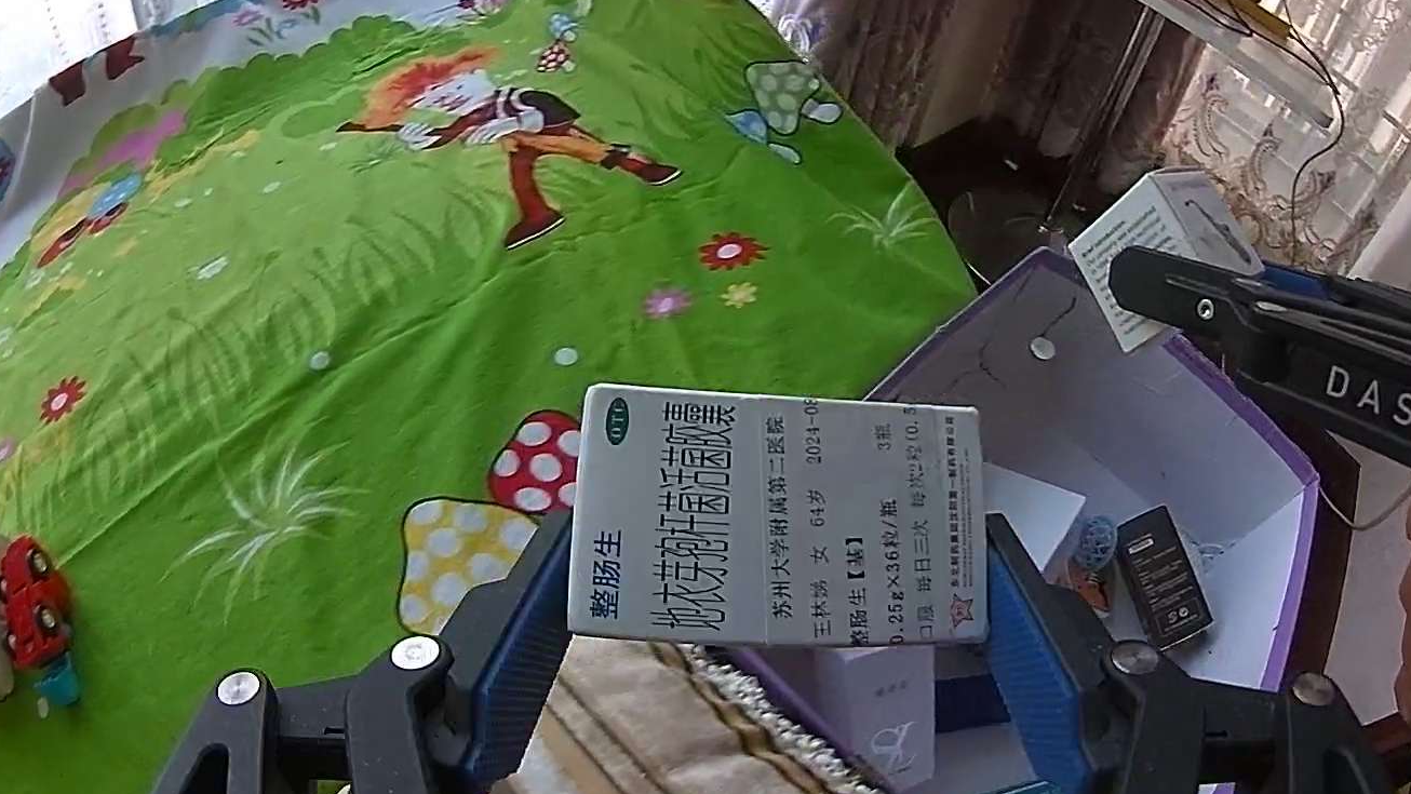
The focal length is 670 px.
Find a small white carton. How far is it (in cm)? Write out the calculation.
Pixel: (727, 516)
Edge pixels: (775, 644), (791, 398)
Size in the image = √((791 - 775)² + (644 - 398)²) = 247 px
Real size ≈ 3.8 cm
Depth = focal length · real size / size in the image = 670 · 3.8 / 247 = 10.3 cm
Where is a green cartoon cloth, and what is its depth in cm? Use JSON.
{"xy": [277, 303], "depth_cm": 27.4}
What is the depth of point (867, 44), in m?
1.020
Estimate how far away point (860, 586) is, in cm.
9.6
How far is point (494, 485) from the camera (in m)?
0.242
